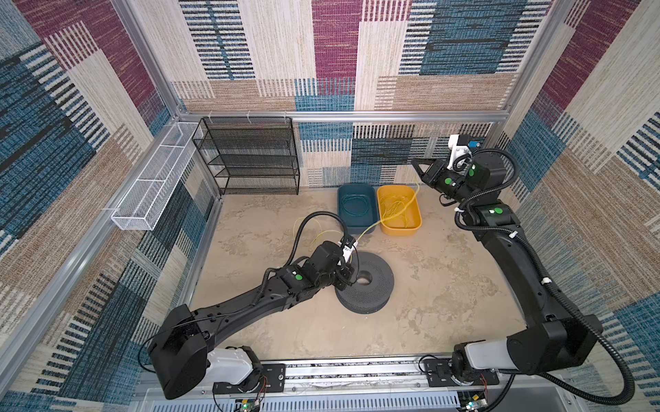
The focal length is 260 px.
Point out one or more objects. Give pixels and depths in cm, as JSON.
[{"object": "yellow plastic bin", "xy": [399, 207], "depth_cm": 113.1}, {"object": "black wire shelf rack", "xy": [242, 155], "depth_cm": 112.2}]
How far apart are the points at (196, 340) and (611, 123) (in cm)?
99.2
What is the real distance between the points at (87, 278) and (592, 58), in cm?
134.8
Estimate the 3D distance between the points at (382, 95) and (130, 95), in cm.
79.0
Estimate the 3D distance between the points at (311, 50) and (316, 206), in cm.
59.4
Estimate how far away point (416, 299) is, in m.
0.900
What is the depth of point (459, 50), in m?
0.833
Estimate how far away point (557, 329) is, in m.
0.394
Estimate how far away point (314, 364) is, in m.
0.773
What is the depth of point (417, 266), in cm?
97.7
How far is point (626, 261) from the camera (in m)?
0.594
